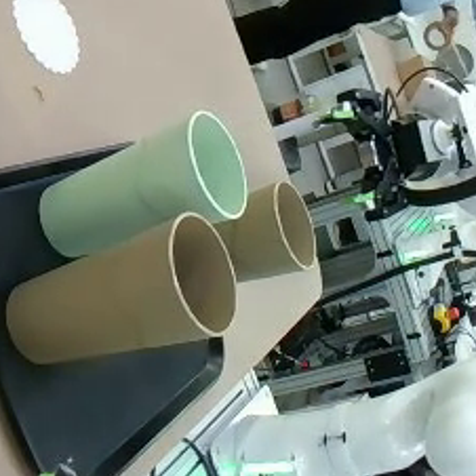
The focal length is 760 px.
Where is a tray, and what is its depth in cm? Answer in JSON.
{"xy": [93, 413], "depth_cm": 62.0}
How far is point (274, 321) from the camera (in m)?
1.00
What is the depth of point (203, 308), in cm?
55.1
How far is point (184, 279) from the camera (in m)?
0.57
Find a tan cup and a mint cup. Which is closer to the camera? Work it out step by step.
Tan cup: at (159, 289), depth ≈ 48.7 cm
Mint cup: at (186, 171), depth ≈ 55.4 cm
Comparison: 48.7 < 55.4
Closer: tan cup
